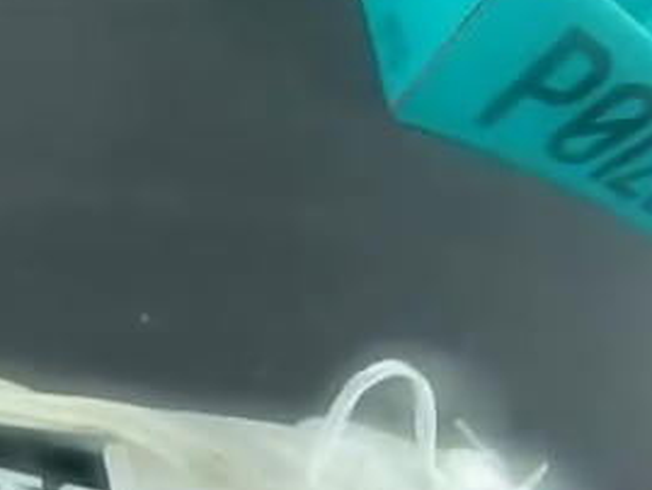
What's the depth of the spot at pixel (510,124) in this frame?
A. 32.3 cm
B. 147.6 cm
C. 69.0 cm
A
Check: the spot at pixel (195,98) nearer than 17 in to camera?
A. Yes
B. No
A
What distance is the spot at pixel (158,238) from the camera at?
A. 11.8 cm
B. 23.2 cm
B
